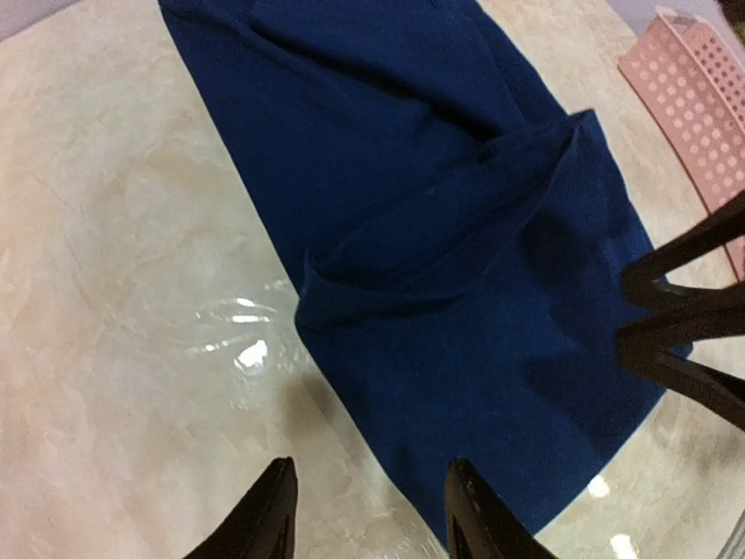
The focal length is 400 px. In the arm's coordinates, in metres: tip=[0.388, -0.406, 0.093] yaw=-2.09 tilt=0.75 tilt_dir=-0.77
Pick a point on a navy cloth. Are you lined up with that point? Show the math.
Navy cloth: pixel (451, 220)
Going straight down, the gripper lands at: (327, 437)
Offset right in the picture: about 0.061 m
Offset up in the picture: about 0.111 m
Picture right, in the arm's axes = (cos(yaw), sin(yaw)) = (cos(-2.09), sin(-2.09)) = (-0.496, -0.868)
Picture up, in the arm's axes = (-sin(yaw), cos(yaw)) = (0.868, -0.496)
Move = offset right * picture right + offset up * picture up = 0.061 * (-0.496, -0.868) + 0.111 * (0.868, -0.496) = (0.066, -0.108) m
Target = tip + move = (0.388, -0.406) + (0.066, -0.108) = (0.454, -0.514) m
Distance to move = sqrt(0.066^2 + (-0.108)^2) = 0.127 m
Lined up (within 0.02 m)? 0.127 >= 0.02, so no
